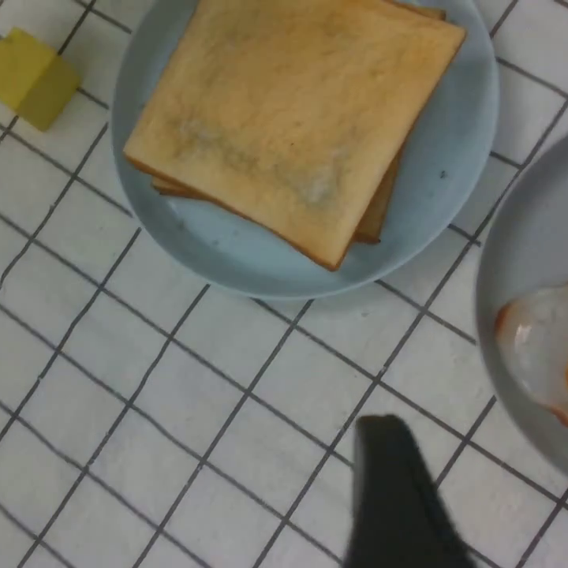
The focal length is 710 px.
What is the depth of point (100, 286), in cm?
38.0
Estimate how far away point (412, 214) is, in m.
0.348
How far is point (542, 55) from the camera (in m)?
0.348
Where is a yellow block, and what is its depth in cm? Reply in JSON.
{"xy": [18, 69], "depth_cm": 36.7}
